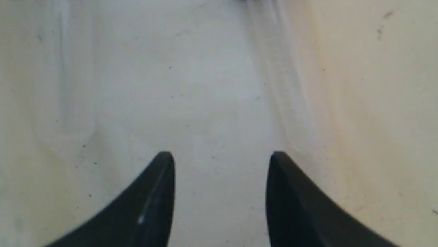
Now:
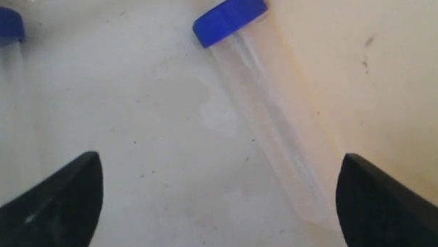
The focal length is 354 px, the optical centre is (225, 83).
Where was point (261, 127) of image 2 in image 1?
[274, 73]
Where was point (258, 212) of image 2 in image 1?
[259, 139]
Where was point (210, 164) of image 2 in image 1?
[228, 96]
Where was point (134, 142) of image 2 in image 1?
[170, 68]
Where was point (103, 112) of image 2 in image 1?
[147, 39]
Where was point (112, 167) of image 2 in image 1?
[148, 86]
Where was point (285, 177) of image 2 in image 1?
[285, 115]
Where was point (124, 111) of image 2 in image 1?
[164, 41]
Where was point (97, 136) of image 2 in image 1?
[139, 58]
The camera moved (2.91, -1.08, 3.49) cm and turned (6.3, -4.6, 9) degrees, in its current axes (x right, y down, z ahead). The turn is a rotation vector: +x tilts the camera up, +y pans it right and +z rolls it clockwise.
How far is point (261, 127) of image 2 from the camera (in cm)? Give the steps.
Match in image 1: (274, 73)
Lens distortion: small
Corrected for the turn = (274, 73) rotated by (-6.3, 4.6, -9) degrees = (304, 102)
Disparity in x = 304 - 261 = 43 px
Pixels from centre = 304 - 225 = 79 px
Depth = (focal length * move right - pixels from centre * move ahead) / disparity = (354 * 2.91 - 79 * 3.49) / 43 = (1030.14 - 275.71) / 43 = 754.43 / 43 = 17.5 cm
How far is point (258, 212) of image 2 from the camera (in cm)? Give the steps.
Match in image 1: (259, 139)
Lens distortion: small
Corrected for the turn = (259, 139) rotated by (-6.3, 4.6, -9) degrees = (301, 172)
Disparity in x = 301 - 258 = 43 px
Pixels from centre = 301 - 225 = 76 px
Depth = (focal length * move right - pixels from centre * move ahead) / disparity = (354 * 2.91 - 76 * 3.49) / 43 = (1030.14 - 265.24) / 43 = 764.9 / 43 = 17.8 cm
